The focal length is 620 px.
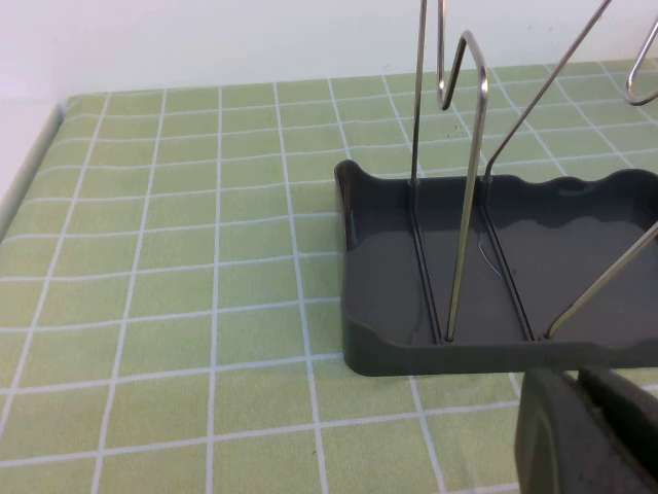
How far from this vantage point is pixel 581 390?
9.9cm

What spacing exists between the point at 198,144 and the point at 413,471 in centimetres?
33.7

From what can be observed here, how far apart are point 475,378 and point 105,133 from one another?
38.2 cm

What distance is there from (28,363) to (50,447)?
2.34 inches

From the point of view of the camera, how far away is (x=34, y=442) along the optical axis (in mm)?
296

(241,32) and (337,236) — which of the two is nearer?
(337,236)

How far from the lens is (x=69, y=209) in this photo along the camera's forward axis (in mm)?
446

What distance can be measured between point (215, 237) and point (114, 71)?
0.879ft

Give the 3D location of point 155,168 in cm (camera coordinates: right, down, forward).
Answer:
(-13.3, -6.8, 48.8)

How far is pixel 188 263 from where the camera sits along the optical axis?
395mm

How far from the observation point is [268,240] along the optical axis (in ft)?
1.353

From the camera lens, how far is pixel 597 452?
8.1 cm

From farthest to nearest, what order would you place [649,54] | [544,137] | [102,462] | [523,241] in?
[649,54]
[544,137]
[523,241]
[102,462]

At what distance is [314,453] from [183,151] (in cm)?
30.3

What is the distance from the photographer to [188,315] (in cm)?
35.9

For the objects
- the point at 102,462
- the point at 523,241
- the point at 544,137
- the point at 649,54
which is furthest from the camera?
the point at 649,54

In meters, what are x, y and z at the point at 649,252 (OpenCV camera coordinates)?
(0.205, -0.002, 0.397)

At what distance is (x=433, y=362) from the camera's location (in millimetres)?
315

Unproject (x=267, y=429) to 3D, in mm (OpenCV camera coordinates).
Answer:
(-27, 83, 298)

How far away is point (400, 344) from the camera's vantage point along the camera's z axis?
0.309 meters

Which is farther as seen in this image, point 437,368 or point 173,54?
point 173,54

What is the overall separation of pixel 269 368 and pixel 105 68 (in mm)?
394
